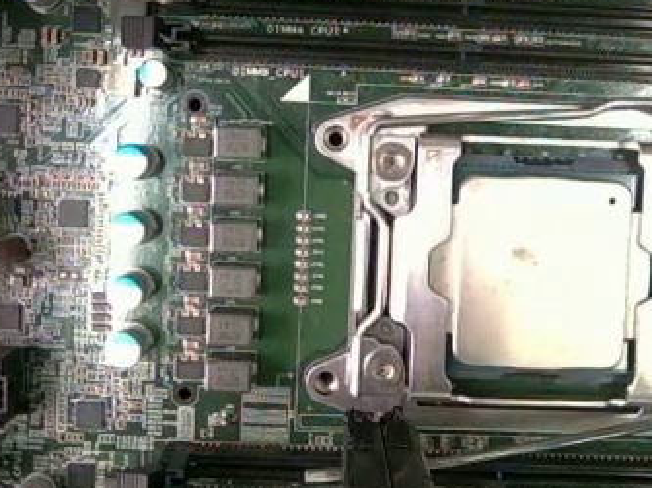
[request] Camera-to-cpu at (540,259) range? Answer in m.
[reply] ~0.171 meters
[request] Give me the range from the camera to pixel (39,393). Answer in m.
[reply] ~0.183 meters
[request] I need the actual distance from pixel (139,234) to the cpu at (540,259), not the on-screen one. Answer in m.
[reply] ~0.089 meters
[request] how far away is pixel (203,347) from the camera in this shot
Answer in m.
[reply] ~0.181 meters
